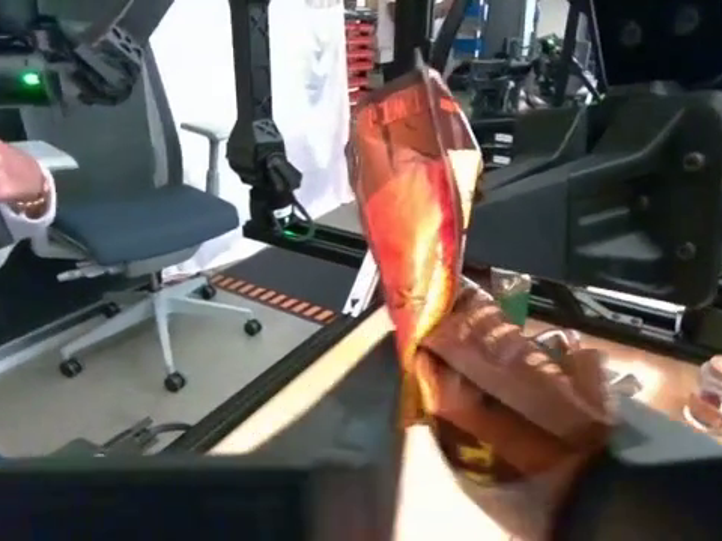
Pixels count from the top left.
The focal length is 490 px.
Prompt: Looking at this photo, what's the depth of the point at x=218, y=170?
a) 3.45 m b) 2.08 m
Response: b

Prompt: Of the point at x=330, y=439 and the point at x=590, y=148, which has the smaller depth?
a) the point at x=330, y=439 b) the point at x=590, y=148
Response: a

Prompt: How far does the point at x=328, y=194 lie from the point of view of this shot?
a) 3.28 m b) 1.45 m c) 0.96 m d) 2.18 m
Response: a

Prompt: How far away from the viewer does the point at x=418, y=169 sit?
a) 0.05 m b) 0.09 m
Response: b

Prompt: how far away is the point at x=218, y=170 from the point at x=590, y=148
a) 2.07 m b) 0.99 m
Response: a

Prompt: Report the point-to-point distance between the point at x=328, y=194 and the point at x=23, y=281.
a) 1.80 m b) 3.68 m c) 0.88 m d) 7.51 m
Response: a

